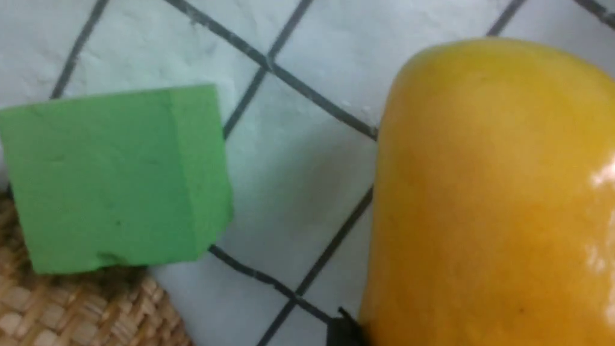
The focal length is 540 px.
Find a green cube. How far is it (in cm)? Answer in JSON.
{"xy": [112, 181], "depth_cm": 10.0}
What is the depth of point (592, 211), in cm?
7.3
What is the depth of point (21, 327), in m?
0.103
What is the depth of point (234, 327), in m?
0.150
